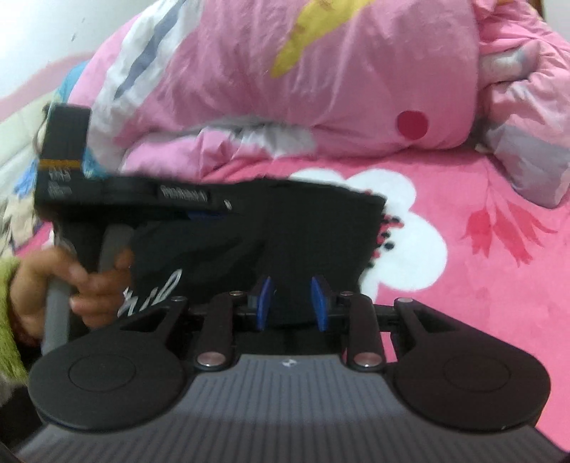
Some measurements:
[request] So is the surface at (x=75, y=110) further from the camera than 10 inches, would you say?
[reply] nope
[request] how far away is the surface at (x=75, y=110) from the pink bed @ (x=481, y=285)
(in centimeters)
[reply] 34.4 centimeters
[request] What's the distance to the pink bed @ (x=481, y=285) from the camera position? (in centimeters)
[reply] Its depth is about 18.8 centimeters.
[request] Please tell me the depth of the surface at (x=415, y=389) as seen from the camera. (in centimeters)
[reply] 4.4 centimeters from the camera.
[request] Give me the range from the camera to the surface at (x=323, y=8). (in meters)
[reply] Looks like 0.244 meters.
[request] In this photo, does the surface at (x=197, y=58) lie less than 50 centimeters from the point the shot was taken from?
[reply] yep
